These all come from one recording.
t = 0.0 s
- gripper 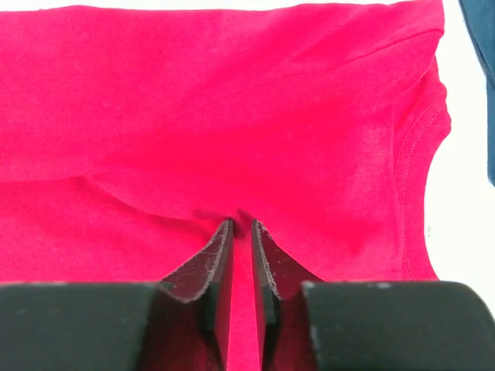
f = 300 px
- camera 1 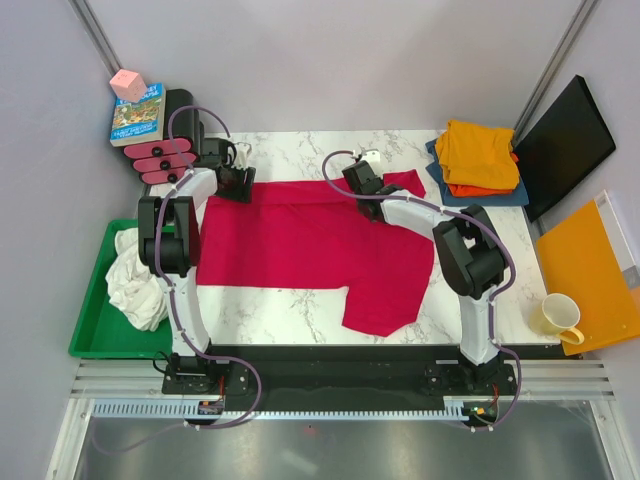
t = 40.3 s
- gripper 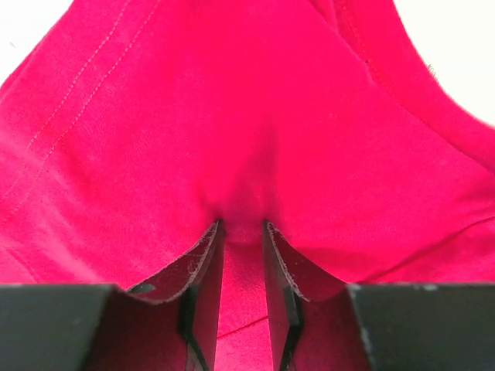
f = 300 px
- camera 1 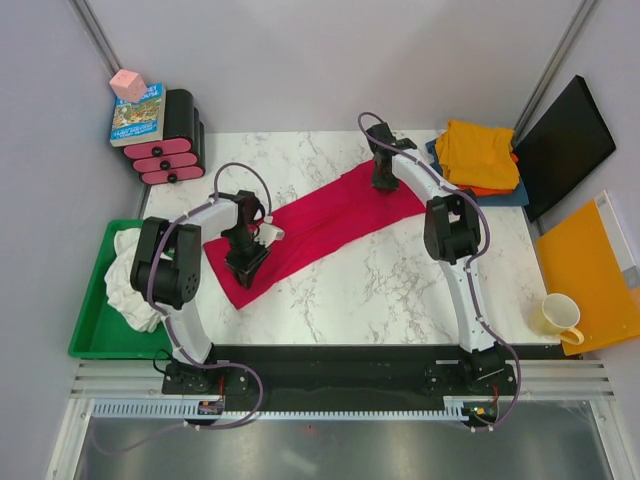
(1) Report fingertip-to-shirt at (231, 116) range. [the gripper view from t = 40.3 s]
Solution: 5.4 cm
